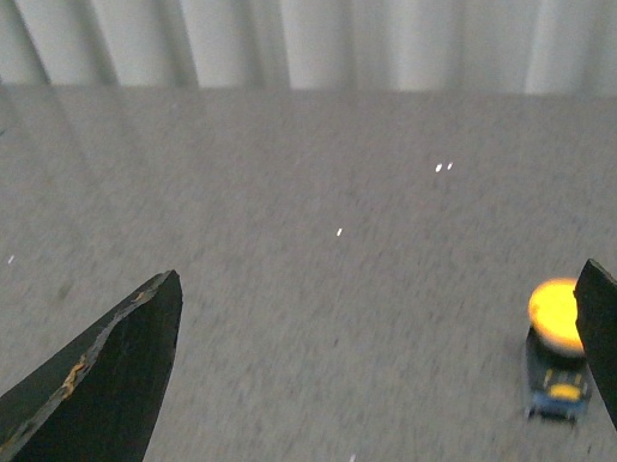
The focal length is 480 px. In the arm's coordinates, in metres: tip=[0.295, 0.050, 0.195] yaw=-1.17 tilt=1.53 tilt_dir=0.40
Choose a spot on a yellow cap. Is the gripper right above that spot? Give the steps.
Yellow cap: pixel (551, 309)
Spot straight below the gripper: below the image
Error right in the image ≈ 0.088 m
Error up in the image ≈ 0.080 m
Image right, in the arm's axes = (cos(yaw), sin(yaw)) = (cos(-1.17), sin(-1.17)) = (0.390, -0.921)
Image up, in the arm's axes = (-sin(yaw), cos(yaw)) = (0.921, 0.390)
Move = error right · image right + error up · image up = 0.088 · (0.390, -0.921) + 0.080 · (0.921, 0.390) = (0.108, -0.050) m
New position = tip + move = (0.295, 0.050) + (0.108, -0.050) = (0.403, 0.000) m
Distance to move = √(0.108² + (-0.050)²) = 0.119 m
Lined up (within 0.02 m)? 0.119 ≥ 0.02, so no
